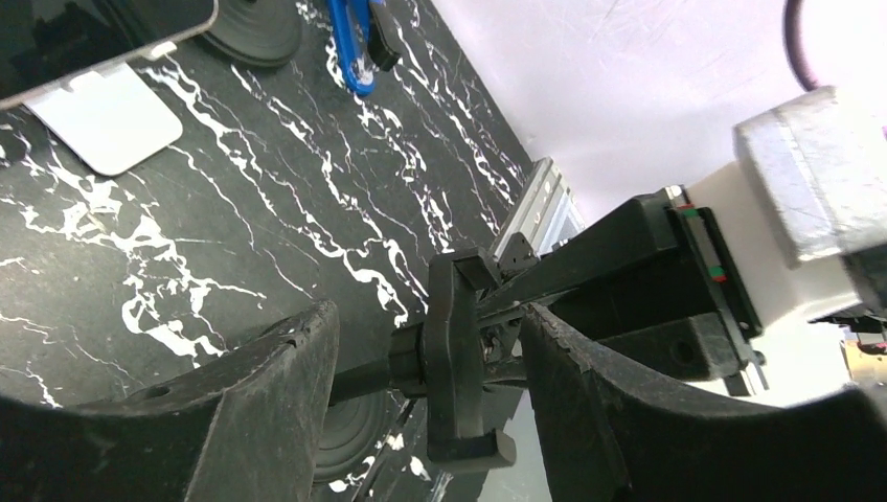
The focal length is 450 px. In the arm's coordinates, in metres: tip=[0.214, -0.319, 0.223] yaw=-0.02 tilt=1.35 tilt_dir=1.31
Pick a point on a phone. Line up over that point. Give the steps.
Phone: at (66, 37)
Where the gripper would land: (188, 365)
Error right in the picture ~ -0.109 m
Error up in the picture ~ 0.137 m
Picture right, in the arm's axes = (cos(yaw), sin(yaw)) = (cos(-0.02), sin(-0.02)) = (1.000, -0.020)
Picture up, in the arm's axes = (-sin(yaw), cos(yaw)) = (0.020, 1.000)
Move = error right * picture right + error up * picture up = -0.109 * (1.000, -0.020) + 0.137 * (0.020, 1.000) = (-0.106, 0.139) m
Target = tip + move = (0.214, -0.319) + (-0.106, 0.139) = (0.108, -0.180) m
Length of the move = sqrt((-0.106)**2 + 0.139**2) = 0.175 m
Lined up before the move (within 0.02 m)? 0.175 >= 0.02, so no
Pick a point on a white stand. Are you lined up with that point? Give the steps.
White stand: at (106, 114)
Where the gripper would land: (188, 365)
Error right in the picture ~ -0.080 m
Error up in the picture ~ 0.145 m
Picture right, in the arm's axes = (cos(yaw), sin(yaw)) = (cos(-0.02), sin(-0.02)) = (1.000, -0.020)
Picture up, in the arm's axes = (-sin(yaw), cos(yaw)) = (0.020, 1.000)
Move = error right * picture right + error up * picture up = -0.080 * (1.000, -0.020) + 0.145 * (0.020, 1.000) = (-0.077, 0.147) m
Target = tip + move = (0.214, -0.319) + (-0.077, 0.147) = (0.137, -0.172) m
Length of the move = sqrt((-0.077)**2 + 0.147**2) = 0.166 m
Lined up (within 0.02 m)? 0.166 >= 0.02, so no
